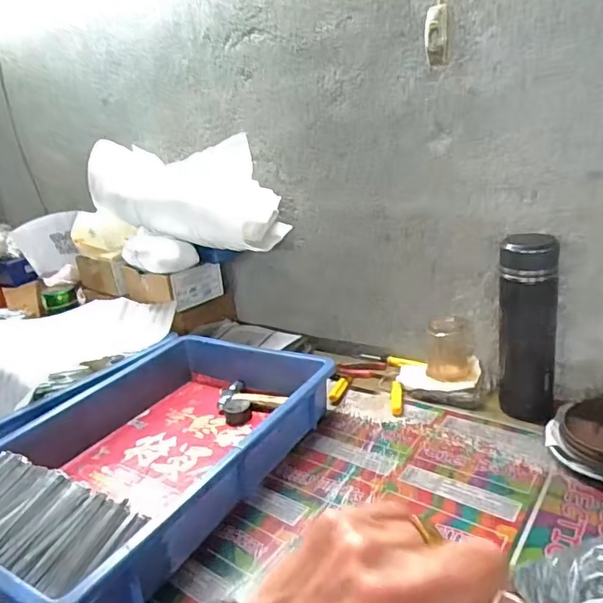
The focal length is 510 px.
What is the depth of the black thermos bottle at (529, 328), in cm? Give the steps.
Edges: (529, 233), (529, 422)
True size ≈ 23.4 cm
Apparent size = 422 - 233 = 189 px
Distance from the camera = focal length · true size / apparent size = 510 · 23.4 / 189 = 63.1 cm
